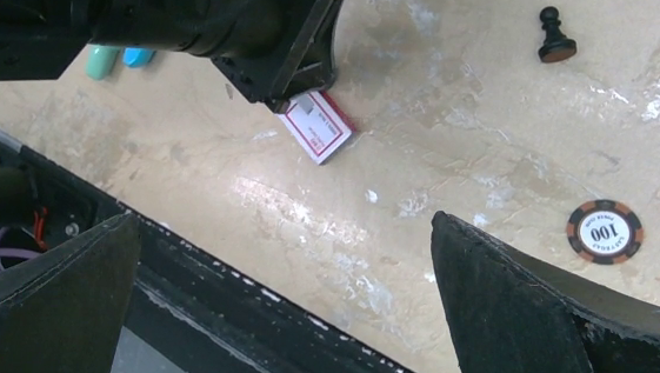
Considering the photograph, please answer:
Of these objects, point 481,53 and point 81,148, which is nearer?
point 481,53

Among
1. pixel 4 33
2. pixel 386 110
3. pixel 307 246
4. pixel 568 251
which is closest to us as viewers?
pixel 4 33

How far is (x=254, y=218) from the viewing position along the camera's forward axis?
1.395 feet

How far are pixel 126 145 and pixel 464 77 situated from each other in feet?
1.028

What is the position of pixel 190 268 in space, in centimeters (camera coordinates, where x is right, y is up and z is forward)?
(-12.7, -7.4, 45.5)

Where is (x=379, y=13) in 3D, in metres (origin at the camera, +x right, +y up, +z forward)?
(0.035, 0.125, 0.368)

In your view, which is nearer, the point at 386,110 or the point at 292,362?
the point at 386,110

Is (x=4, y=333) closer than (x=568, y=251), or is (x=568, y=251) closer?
(x=4, y=333)

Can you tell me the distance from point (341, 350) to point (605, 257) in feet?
0.638

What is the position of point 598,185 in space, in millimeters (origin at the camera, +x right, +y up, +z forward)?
(163, 1, 326)

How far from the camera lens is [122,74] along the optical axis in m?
0.468

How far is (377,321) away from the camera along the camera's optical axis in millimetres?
392

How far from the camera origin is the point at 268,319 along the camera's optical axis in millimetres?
426

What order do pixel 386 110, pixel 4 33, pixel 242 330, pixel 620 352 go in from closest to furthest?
pixel 620 352 → pixel 4 33 → pixel 386 110 → pixel 242 330

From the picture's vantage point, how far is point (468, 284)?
0.407 ft

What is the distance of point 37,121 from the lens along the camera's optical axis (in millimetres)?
523

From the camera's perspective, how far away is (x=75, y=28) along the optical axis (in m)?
0.177

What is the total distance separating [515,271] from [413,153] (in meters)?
0.270

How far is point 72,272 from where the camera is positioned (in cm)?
10.2

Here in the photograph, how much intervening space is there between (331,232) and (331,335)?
0.266 ft

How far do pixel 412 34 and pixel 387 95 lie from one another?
0.046 meters

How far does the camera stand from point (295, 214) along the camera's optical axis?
410mm

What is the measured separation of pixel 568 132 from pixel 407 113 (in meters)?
0.102
